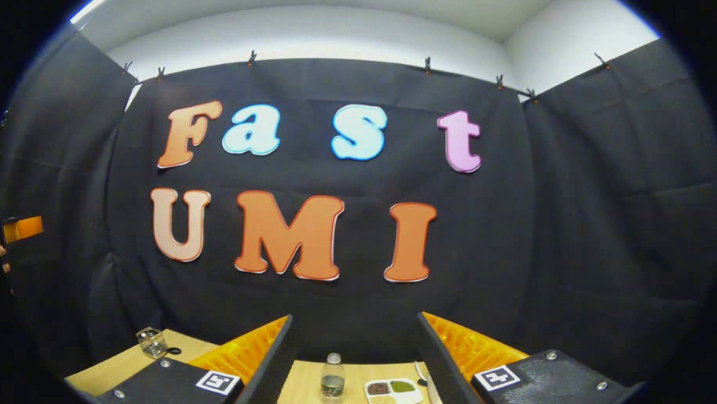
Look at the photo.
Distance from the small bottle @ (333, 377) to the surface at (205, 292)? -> About 21.8in.
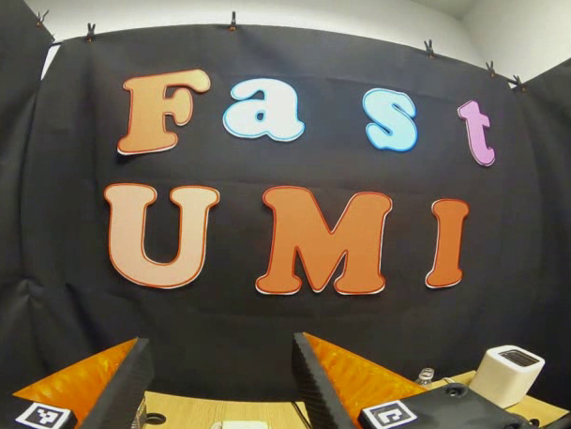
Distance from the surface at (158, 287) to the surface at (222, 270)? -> About 6.8in.
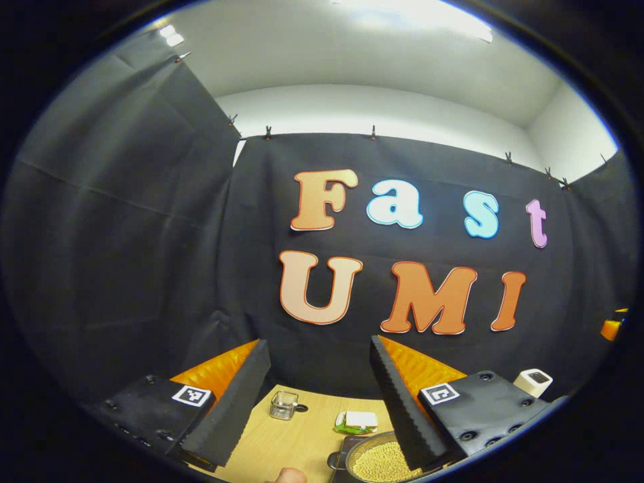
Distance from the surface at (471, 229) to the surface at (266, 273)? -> About 30.8in.
